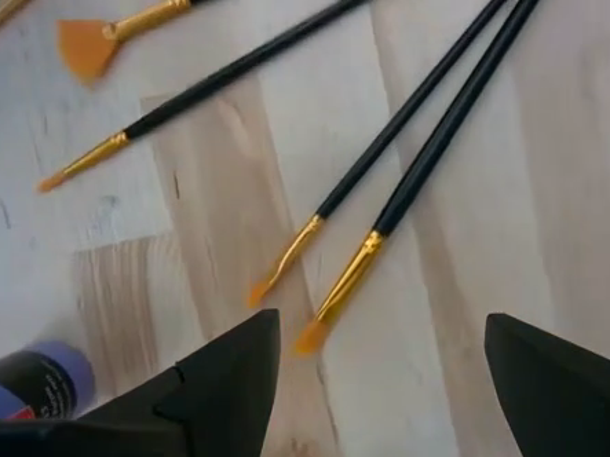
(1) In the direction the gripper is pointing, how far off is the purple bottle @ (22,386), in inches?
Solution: About 0.8 in, forward only.
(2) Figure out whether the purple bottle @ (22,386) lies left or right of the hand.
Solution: I'm going with left.
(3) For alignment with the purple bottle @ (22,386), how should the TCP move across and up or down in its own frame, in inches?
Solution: The gripper should go 4.4 in to the left and 1.3 in down.
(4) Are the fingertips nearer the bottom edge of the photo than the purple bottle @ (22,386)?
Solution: No.
